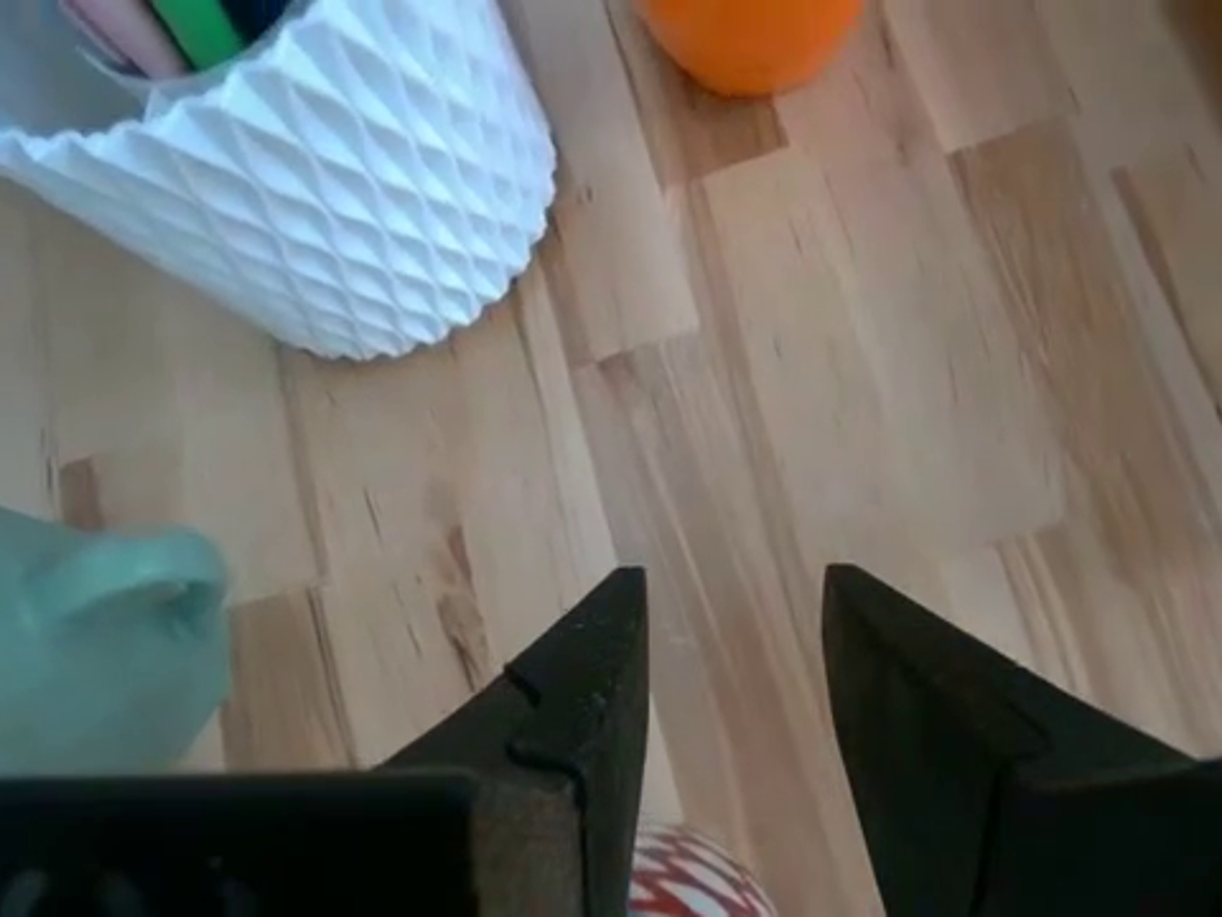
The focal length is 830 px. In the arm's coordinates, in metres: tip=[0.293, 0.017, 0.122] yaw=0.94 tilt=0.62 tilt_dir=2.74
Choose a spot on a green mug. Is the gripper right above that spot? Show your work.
Green mug: pixel (34, 645)
Spot straight below the gripper: (777, 635)
Gap right in the picture ≈ -0.157 m
Gap up in the picture ≈ -0.006 m
Picture right, in the arm's axes = (cos(yaw), sin(yaw)) = (cos(0.94), sin(0.94)) = (0.590, 0.808)
Picture up, in the arm's axes = (-sin(yaw), cos(yaw)) = (-0.808, 0.590)
Move = gap right * picture right + gap up * picture up = -0.157 * (0.590, 0.808) + (-0.006) * (-0.808, 0.590) = (-0.088, -0.130) m
New position = tip + move = (0.293, 0.017) + (-0.088, -0.130) = (0.205, -0.113) m
Length of the move = sqrt((-0.088)^2 + (-0.130)^2) = 0.157 m
Lined up (within 0.02 m)? 0.157 >= 0.02, so no
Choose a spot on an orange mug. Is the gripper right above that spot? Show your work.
Orange mug: pixel (754, 47)
Spot straight below the gripper: (777, 635)
Gap right in the picture ≈ -0.001 m
Gap up in the picture ≈ 0.165 m
Picture right, in the arm's axes = (cos(yaw), sin(yaw)) = (cos(0.94), sin(0.94)) = (0.590, 0.808)
Picture up, in the arm's axes = (-sin(yaw), cos(yaw)) = (-0.808, 0.590)
Move = gap right * picture right + gap up * picture up = -0.001 * (0.590, 0.808) + 0.165 * (-0.808, 0.590) = (-0.134, 0.097) m
New position = tip + move = (0.293, 0.017) + (-0.134, 0.097) = (0.159, 0.114) m
Length of the move = sqrt((-0.134)^2 + 0.097^2) = 0.165 m
Lined up (within 0.02 m)? 0.165 >= 0.02, so no
